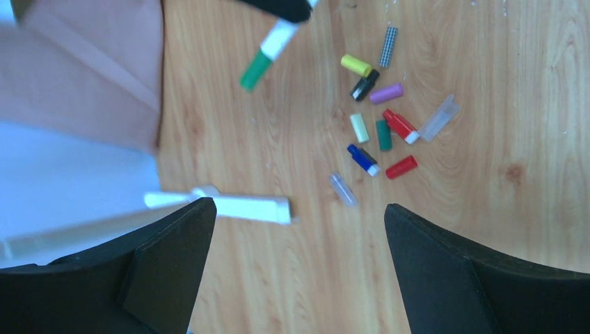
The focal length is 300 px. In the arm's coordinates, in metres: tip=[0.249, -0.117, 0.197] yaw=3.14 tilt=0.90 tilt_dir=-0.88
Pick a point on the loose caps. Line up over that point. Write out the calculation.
Loose caps: at (383, 134)
Going straight down, the gripper lands at: (419, 158)
Error right in the image: about -0.034 m
Error up in the image: about 0.020 m
Image right, in the arm's axes = (cos(yaw), sin(yaw)) = (cos(3.14), sin(3.14)) = (-1.000, 0.002)
Image up, in the arm's axes = (-sin(yaw), cos(yaw)) = (-0.002, -1.000)
Move = error right * image right + error up * image up = -0.034 * (-1.000, 0.002) + 0.020 * (-0.002, -1.000) = (0.034, -0.020) m
New position = tip + move = (0.249, -0.117) + (0.034, -0.020) = (0.283, -0.137) m
Distance to move = sqrt(0.034^2 + (-0.020)^2) = 0.039 m
Lined up before moving (within 0.02 m)? 0.039 >= 0.02, so no
